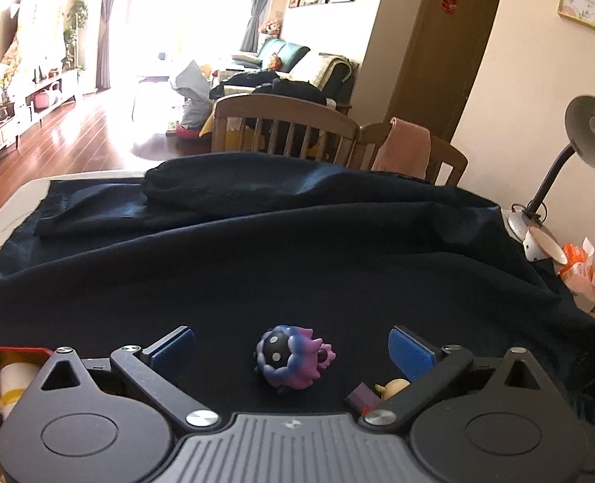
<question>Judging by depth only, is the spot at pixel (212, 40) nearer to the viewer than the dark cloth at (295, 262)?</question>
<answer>no</answer>
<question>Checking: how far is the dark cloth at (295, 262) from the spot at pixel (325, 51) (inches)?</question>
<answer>101.3</answer>
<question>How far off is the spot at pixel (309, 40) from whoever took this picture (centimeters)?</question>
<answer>259.8</answer>
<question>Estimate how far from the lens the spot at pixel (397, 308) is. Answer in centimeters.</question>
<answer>32.2</answer>
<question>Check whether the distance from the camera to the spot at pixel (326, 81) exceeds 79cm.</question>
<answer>yes</answer>
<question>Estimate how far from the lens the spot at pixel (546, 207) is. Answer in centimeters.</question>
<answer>64.8</answer>
